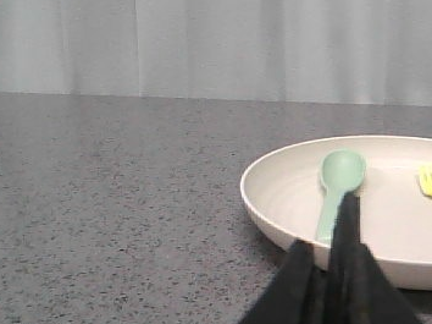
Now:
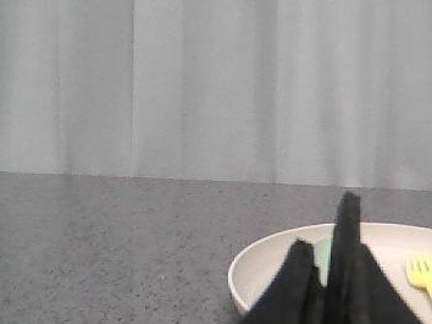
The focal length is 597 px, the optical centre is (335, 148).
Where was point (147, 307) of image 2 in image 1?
[160, 218]
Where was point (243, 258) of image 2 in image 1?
[253, 170]
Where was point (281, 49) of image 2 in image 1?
out of view
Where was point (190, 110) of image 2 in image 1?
[196, 27]
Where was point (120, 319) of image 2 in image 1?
[134, 229]
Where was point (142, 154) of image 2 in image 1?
[149, 74]
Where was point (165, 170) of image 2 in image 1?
[173, 90]
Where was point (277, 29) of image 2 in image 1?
out of view
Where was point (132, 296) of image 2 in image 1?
[145, 208]
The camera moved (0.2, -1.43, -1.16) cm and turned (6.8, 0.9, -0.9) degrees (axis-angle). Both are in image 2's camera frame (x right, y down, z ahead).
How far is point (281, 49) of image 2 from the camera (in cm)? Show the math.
Match in image 1: out of view, so can't triangulate
Depth by eye ≈ 75.3 cm
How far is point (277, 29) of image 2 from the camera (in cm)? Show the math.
Match in image 1: out of view, so can't triangulate
Depth by eye ≈ 74.8 cm
